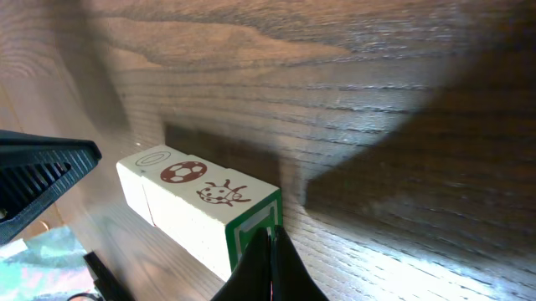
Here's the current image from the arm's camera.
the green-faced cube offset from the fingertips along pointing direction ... 12 mm
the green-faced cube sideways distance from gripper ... left 21 mm
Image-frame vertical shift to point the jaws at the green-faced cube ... up
